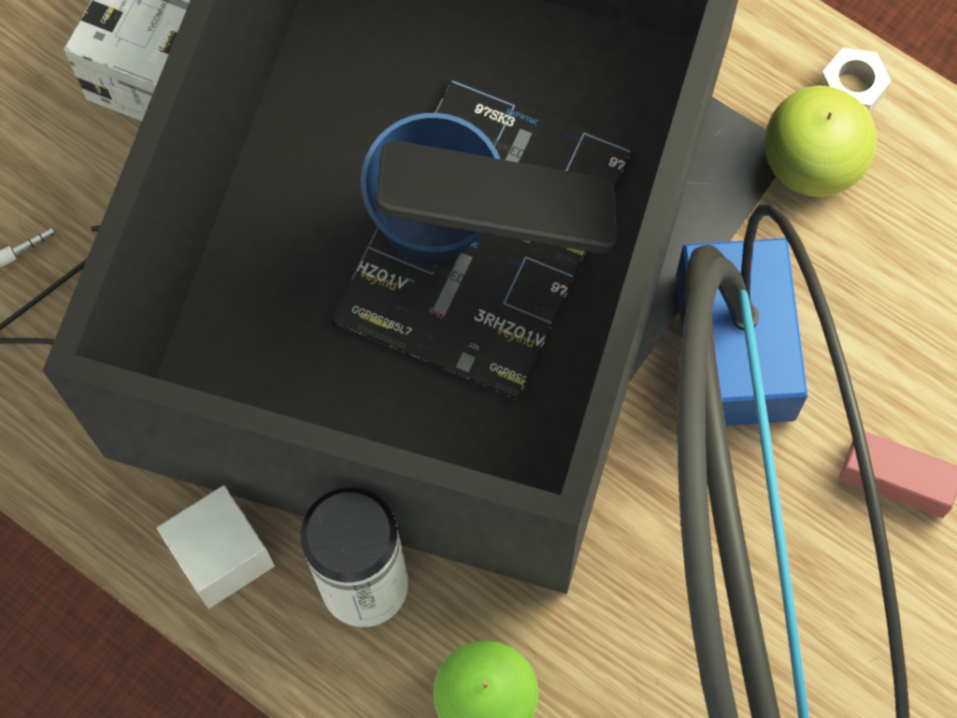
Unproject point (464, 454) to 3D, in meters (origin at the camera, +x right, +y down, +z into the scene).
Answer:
(-0.009, 0.060, 1.165)

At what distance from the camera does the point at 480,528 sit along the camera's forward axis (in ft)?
3.435

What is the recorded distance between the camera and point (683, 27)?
124.7 cm

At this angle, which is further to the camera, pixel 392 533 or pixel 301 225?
pixel 301 225

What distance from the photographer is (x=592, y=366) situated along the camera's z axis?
1183 millimetres

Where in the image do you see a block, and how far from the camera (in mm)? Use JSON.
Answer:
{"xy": [216, 546], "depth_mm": 1102}

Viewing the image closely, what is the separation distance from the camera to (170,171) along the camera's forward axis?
1091mm

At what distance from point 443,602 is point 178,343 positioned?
23.8 cm

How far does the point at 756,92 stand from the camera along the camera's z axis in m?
1.248

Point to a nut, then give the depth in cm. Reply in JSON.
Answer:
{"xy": [862, 68], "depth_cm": 124.2}

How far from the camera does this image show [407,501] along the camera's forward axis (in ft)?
3.410

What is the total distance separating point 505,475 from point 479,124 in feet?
0.774

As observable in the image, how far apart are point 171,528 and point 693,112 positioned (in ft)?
1.276

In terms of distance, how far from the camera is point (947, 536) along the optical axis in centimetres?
114.8

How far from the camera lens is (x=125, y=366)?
1111 millimetres

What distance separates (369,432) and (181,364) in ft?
0.421

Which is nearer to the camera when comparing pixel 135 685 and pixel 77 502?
pixel 77 502

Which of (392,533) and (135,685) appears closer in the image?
(392,533)

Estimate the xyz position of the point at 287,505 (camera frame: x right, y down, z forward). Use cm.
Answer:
(-11.6, 8.9, 114.0)
